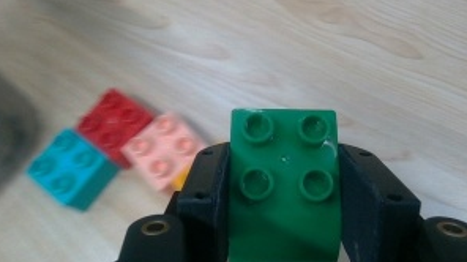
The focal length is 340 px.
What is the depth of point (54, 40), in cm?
23.1
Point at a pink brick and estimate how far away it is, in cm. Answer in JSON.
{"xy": [160, 152], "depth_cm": 17.1}
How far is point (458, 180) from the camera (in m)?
0.169
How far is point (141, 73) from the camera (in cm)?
21.3
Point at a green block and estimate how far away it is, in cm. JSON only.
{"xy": [284, 224], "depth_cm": 10.0}
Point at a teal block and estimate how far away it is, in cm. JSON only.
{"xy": [71, 169], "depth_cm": 17.4}
